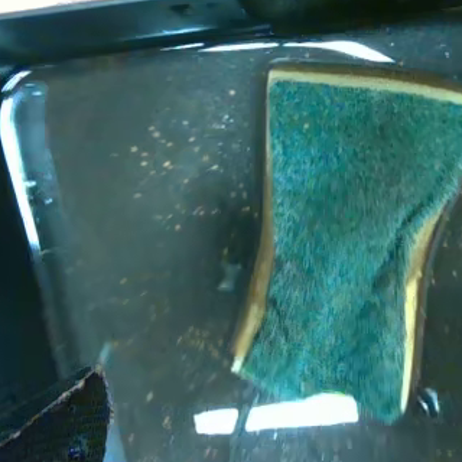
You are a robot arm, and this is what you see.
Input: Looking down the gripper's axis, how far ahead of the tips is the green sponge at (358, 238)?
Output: 0.039 meters ahead.
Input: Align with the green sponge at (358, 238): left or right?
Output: Right, no doubt.
